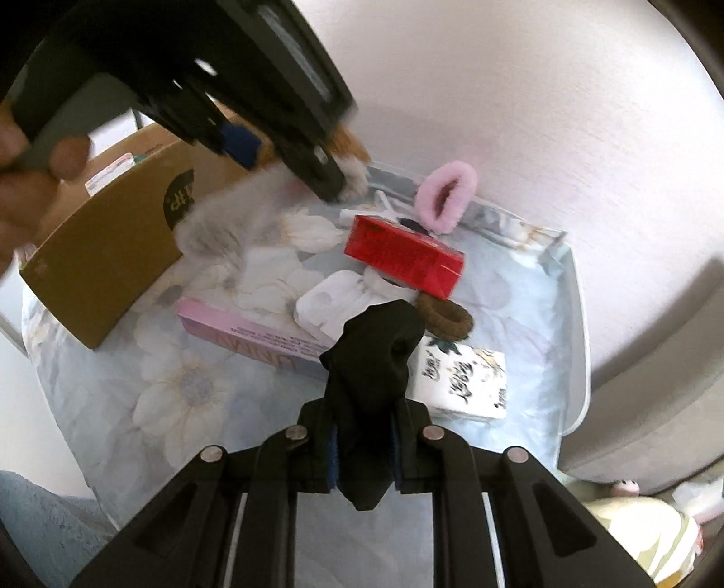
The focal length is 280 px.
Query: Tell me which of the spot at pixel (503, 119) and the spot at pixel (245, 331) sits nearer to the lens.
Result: spot at pixel (245, 331)
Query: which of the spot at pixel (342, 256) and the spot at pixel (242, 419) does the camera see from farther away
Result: spot at pixel (342, 256)
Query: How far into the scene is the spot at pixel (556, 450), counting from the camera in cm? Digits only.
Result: 12.8
